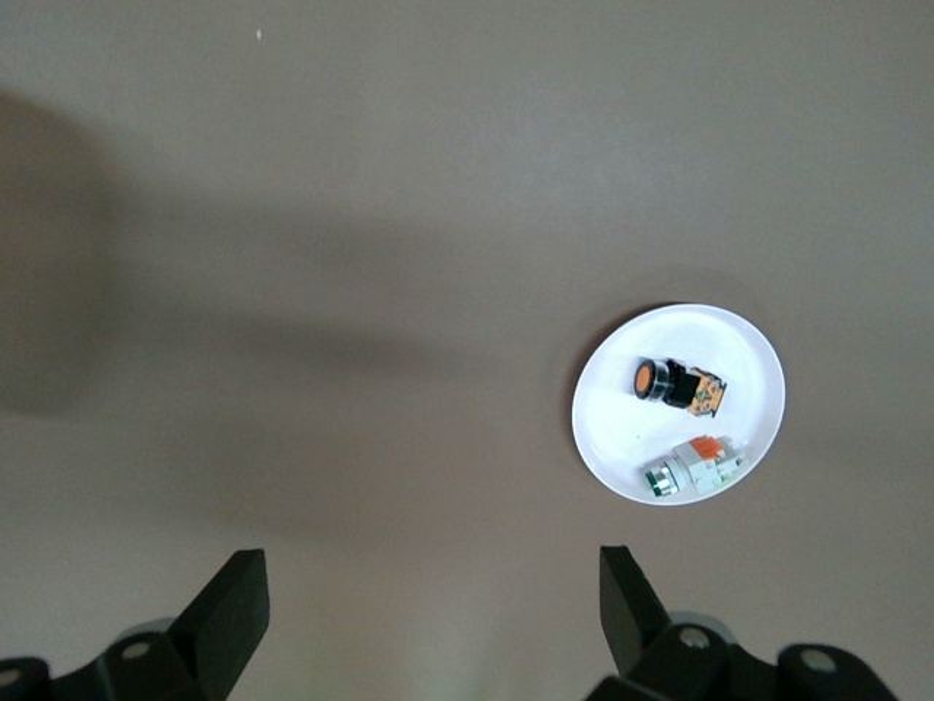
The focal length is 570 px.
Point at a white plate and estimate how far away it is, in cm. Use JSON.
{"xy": [623, 431], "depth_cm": 50.5}
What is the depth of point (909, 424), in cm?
51.4
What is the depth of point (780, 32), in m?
0.421
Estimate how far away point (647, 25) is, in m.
0.417
